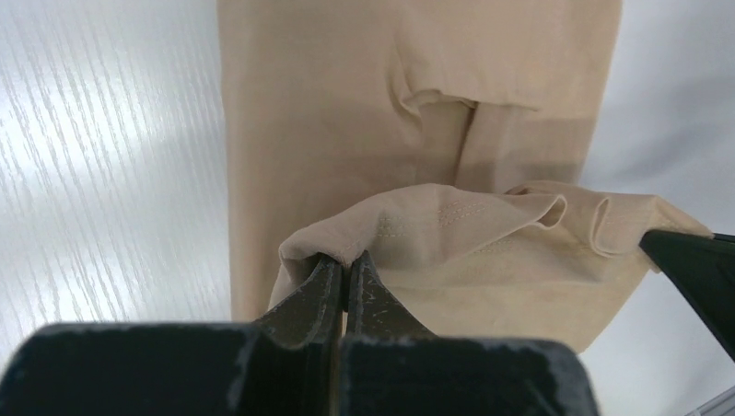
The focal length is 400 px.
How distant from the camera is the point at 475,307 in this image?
20.7 centimetres

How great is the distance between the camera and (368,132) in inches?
8.60

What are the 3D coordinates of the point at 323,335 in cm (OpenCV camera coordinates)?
(-0.8, 2.4, 7.3)

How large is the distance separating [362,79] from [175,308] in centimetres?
15.5

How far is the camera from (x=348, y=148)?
0.707ft

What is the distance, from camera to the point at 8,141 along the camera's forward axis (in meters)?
0.160

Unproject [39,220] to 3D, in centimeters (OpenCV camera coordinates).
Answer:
(-14.3, 0.5, 17.1)

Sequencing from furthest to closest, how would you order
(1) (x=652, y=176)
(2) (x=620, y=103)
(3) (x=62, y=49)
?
(1) (x=652, y=176)
(2) (x=620, y=103)
(3) (x=62, y=49)

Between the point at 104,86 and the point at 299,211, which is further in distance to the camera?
the point at 299,211

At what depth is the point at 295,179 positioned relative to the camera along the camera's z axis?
209 millimetres

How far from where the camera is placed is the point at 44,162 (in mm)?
166

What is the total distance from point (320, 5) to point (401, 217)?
118 mm

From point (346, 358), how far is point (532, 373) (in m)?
0.015

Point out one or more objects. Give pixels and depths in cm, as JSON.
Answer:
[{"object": "flat cloth", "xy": [347, 98], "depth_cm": 20.9}, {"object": "lifted hem", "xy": [421, 228], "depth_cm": 15.4}]

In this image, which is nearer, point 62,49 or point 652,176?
point 62,49

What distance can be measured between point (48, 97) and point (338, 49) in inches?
5.03

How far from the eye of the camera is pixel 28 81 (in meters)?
0.157

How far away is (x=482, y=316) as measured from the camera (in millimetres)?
211
